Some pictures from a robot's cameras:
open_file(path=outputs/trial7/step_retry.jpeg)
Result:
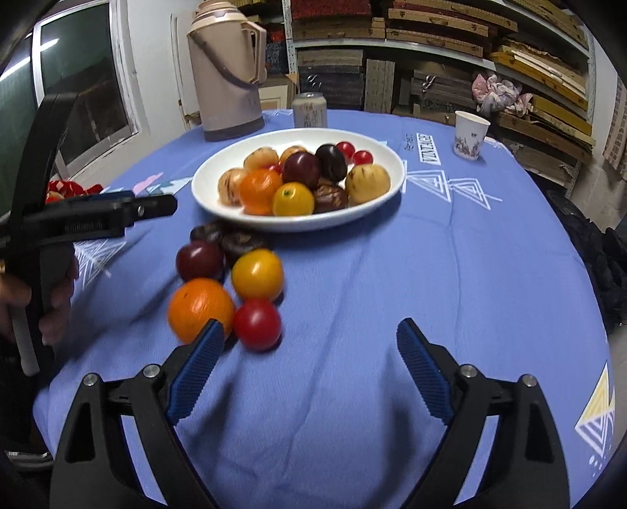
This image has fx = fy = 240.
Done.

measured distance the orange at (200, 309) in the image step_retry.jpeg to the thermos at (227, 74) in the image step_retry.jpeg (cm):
48.1
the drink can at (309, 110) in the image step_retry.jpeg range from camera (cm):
37.7
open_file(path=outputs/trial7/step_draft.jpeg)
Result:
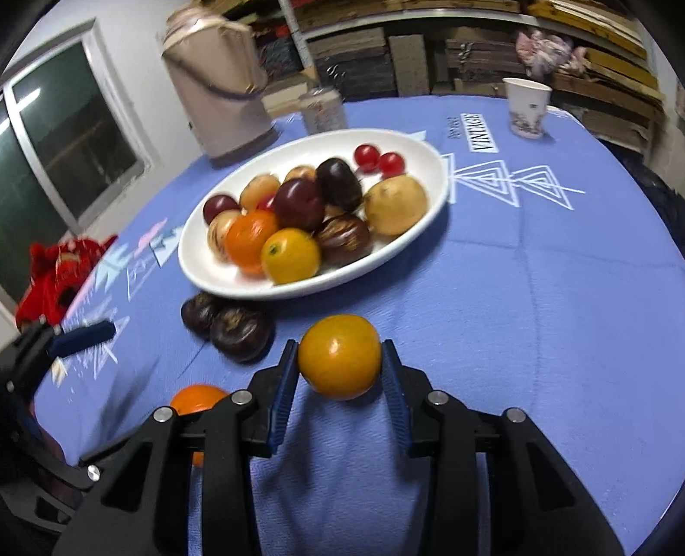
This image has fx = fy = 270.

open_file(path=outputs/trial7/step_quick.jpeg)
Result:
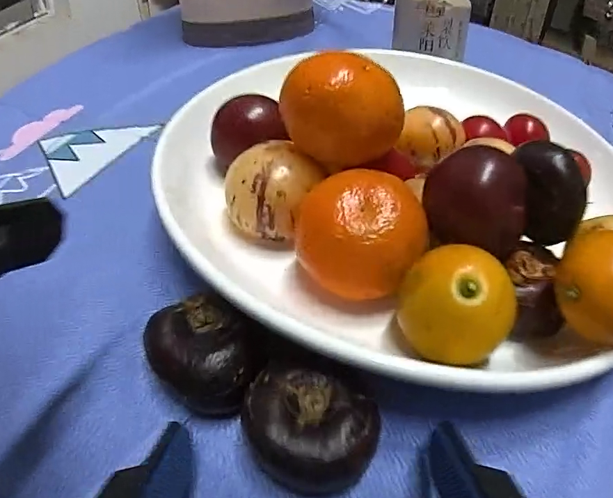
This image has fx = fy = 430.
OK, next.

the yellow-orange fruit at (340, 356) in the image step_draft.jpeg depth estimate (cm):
10.1
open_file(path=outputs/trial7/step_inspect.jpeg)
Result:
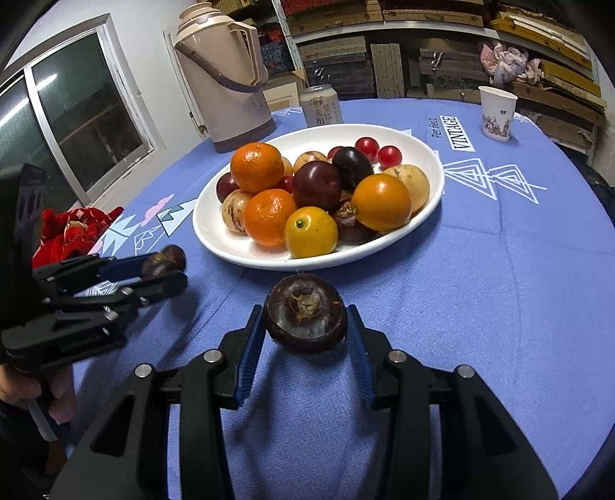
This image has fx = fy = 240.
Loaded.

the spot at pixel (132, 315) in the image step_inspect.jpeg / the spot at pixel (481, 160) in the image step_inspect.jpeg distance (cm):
38.5
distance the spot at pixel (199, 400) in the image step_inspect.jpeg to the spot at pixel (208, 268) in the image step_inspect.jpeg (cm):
17.4
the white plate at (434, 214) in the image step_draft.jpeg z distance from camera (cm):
15.7
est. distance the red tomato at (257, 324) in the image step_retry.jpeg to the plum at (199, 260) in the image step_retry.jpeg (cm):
7.2
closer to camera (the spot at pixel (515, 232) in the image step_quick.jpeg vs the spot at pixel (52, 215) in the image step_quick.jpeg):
spot at pixel (52, 215) in the image step_quick.jpeg
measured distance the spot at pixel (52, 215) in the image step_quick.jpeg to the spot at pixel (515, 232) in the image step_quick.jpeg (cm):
14.2
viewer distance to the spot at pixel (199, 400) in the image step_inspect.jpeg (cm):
5.4
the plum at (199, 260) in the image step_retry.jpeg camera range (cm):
17.0
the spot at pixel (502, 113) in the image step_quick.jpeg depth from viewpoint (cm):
26.1
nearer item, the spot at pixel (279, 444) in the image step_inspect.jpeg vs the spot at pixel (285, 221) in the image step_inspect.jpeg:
spot at pixel (279, 444) in the image step_inspect.jpeg
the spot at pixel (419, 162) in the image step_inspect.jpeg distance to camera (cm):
21.1
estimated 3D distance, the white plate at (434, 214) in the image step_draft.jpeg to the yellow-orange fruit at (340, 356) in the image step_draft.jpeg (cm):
10.8
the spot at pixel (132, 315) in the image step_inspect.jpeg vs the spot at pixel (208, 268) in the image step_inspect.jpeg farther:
spot at pixel (208, 268) in the image step_inspect.jpeg
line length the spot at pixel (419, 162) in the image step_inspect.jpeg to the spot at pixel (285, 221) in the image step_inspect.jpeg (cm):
15.6
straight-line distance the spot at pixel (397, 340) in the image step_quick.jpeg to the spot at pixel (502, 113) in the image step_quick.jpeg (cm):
20.2
